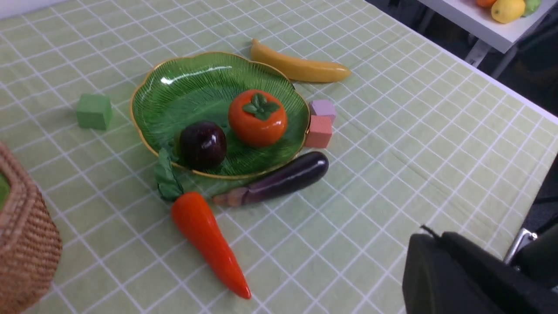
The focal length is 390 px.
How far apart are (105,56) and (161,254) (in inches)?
13.59

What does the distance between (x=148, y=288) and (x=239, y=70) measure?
33.8 cm

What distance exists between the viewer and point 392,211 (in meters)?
0.54

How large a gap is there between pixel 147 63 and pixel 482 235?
0.56 metres

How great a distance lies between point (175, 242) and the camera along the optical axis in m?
0.46

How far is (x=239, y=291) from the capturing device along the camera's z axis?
417 mm

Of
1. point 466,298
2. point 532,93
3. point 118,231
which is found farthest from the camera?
point 532,93

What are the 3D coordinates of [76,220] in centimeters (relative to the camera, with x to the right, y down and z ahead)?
(-23.5, 6.8, 45.3)

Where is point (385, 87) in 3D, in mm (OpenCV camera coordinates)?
(184, -132, 703)

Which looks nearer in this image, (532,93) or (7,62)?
(7,62)

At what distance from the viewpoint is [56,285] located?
405 millimetres

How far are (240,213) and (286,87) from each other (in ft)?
0.69

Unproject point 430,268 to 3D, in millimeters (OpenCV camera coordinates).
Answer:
(36, 26, 95)

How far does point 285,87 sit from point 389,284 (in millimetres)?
309

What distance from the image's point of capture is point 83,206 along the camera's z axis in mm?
466

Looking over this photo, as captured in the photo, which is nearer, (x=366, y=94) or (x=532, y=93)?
(x=366, y=94)

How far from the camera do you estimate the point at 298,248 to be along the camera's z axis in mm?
480

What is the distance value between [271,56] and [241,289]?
1.227 feet

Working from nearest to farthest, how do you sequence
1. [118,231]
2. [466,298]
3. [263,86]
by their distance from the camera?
1. [466,298]
2. [118,231]
3. [263,86]

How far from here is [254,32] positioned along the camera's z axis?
2.379 ft

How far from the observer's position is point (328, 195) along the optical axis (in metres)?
0.54

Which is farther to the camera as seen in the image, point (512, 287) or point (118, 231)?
point (118, 231)

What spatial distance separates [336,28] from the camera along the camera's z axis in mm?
788
